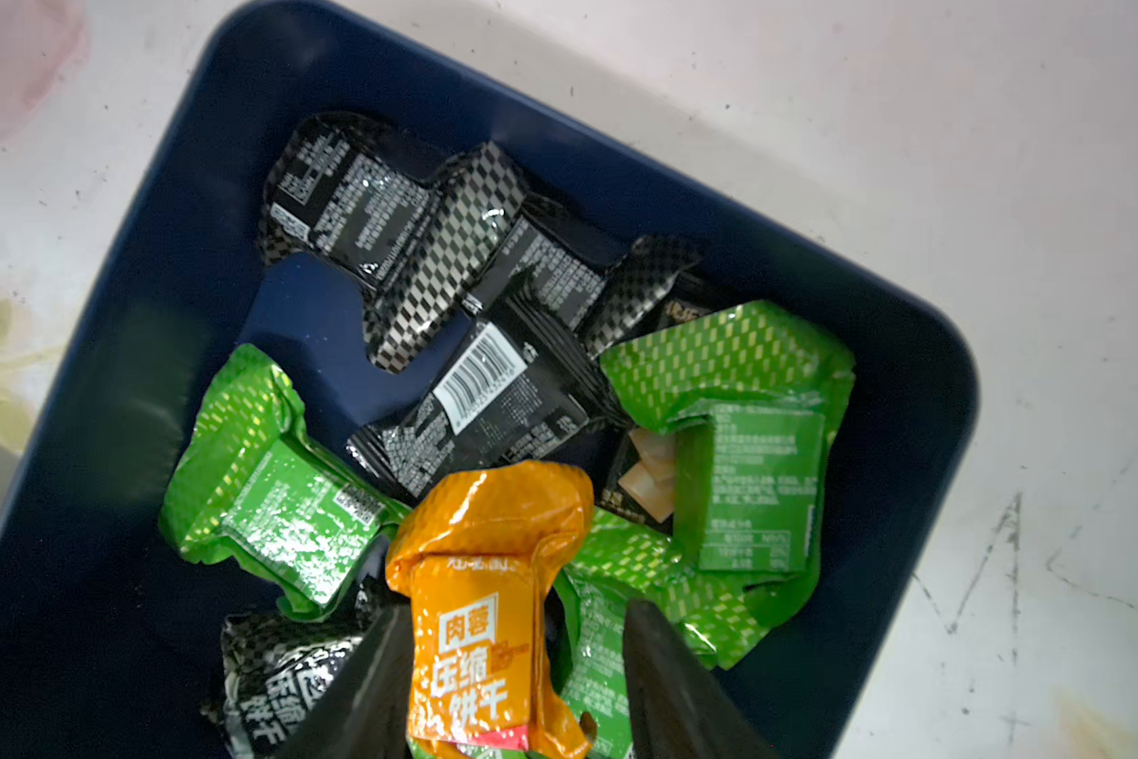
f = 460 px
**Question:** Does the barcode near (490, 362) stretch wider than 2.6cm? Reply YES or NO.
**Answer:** NO

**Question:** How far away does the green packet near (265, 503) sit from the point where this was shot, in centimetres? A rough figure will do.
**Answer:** 14

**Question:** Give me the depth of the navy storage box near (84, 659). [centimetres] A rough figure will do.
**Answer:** 13

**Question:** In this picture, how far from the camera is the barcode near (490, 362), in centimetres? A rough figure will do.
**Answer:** 12

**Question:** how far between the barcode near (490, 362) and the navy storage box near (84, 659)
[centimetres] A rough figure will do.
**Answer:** 14

